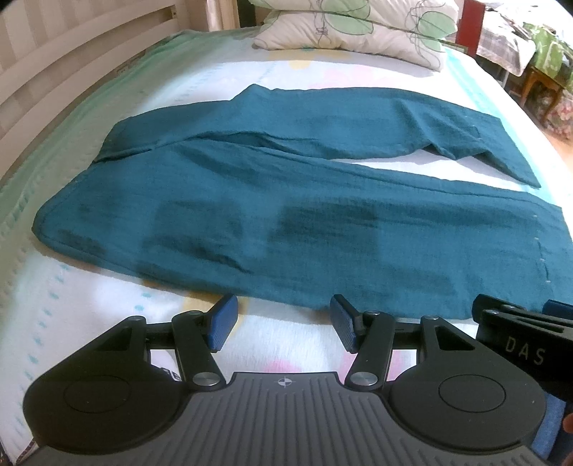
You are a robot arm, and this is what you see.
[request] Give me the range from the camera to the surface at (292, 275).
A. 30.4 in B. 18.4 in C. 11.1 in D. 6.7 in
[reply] C. 11.1 in
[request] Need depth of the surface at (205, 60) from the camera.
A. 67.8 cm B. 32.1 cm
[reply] A. 67.8 cm
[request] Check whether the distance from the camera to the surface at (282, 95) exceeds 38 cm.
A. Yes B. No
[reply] A. Yes
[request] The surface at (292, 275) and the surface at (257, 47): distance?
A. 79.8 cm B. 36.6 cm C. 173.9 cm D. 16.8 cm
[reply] A. 79.8 cm
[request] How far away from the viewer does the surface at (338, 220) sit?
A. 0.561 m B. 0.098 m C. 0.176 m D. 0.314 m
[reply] D. 0.314 m
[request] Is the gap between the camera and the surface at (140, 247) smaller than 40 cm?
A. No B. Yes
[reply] B. Yes
